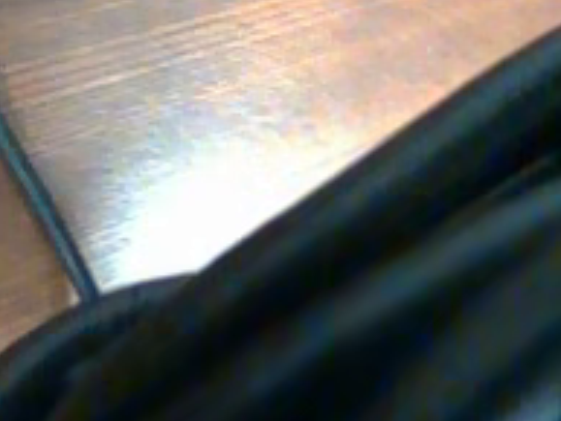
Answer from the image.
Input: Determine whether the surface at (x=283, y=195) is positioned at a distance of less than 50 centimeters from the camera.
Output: yes
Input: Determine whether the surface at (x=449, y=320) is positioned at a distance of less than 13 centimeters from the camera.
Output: yes
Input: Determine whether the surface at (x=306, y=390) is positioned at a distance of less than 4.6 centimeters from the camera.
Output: no
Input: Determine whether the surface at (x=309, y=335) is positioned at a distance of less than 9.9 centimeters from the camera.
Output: yes
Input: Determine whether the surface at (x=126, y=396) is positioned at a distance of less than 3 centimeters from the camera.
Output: no
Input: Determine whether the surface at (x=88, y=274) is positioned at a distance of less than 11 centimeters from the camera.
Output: no
